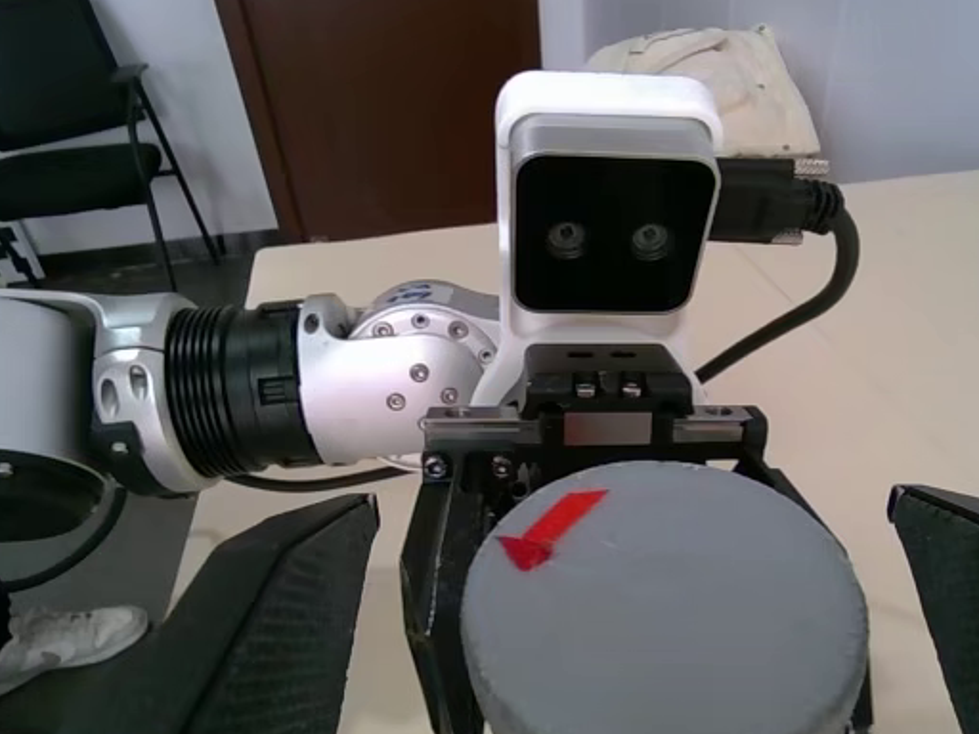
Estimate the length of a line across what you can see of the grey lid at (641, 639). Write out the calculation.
Actual span ≈ 4.6 cm
Edge pixels: (465, 639), (865, 639)
Span in the image = 865 − 465 = 400 px
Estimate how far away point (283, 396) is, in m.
0.24
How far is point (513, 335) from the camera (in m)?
0.19
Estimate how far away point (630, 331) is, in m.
0.19
